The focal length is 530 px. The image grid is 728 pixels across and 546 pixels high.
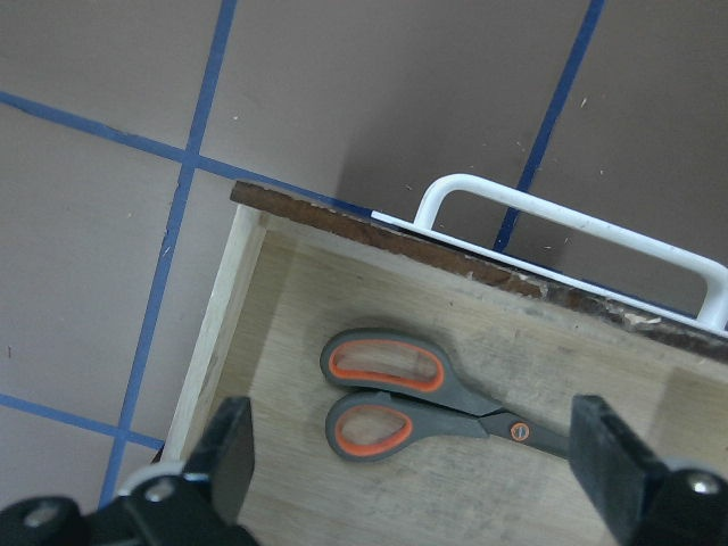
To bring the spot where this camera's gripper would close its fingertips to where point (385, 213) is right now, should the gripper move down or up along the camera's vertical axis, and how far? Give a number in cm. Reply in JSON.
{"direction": "up", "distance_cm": 8.3}

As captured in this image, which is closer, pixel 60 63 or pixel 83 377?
pixel 60 63

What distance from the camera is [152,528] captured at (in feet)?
0.286

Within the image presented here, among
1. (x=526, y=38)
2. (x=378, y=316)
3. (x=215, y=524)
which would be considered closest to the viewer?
(x=215, y=524)

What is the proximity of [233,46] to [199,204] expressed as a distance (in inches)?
4.56

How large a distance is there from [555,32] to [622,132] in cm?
8.7

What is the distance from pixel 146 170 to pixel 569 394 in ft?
1.080

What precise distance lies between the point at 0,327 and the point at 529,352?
404mm

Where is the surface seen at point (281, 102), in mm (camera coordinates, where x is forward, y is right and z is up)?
(383, -66, 122)

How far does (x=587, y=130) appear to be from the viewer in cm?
38.9

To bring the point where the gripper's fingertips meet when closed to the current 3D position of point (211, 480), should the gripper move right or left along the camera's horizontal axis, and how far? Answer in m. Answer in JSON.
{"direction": "left", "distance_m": 0.045}

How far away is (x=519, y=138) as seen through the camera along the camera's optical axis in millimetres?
390

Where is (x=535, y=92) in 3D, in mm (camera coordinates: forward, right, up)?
(382, 117, 129)

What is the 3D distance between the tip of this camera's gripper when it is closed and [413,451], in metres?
0.167

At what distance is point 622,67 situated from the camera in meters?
0.378

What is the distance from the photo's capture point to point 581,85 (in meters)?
0.381

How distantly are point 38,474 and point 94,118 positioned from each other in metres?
0.306

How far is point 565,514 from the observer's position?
1.050 feet

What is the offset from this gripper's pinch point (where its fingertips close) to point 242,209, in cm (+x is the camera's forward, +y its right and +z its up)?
(7.8, -6.9, 6.6)

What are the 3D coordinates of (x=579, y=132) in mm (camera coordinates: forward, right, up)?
(389, 151, 102)

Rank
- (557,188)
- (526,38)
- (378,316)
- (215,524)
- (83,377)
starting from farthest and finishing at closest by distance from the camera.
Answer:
(83,377), (557,188), (526,38), (378,316), (215,524)

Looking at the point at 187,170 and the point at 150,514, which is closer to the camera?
the point at 150,514

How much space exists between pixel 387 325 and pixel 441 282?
0.039 metres

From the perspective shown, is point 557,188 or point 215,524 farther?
point 557,188

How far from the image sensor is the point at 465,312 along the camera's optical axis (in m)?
0.302

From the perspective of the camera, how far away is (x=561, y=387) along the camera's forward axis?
309 millimetres

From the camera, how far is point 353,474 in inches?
12.28
